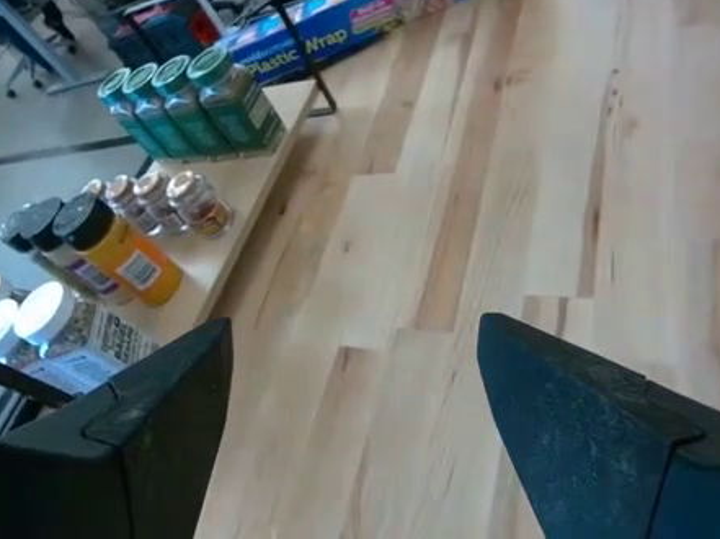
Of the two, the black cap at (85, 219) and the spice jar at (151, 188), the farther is the spice jar.
